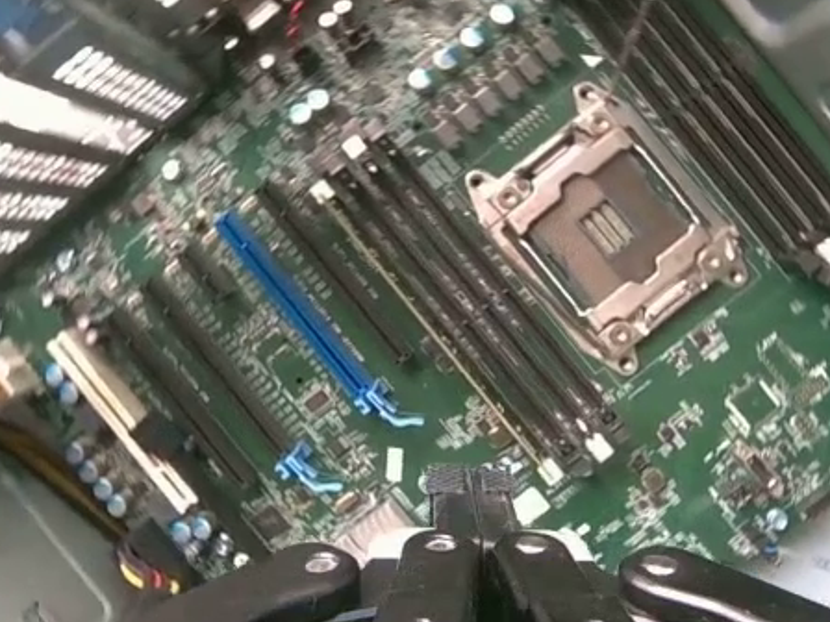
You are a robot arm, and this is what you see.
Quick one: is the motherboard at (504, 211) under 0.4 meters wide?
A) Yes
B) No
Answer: A)
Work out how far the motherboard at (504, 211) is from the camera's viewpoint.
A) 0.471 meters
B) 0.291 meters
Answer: B)
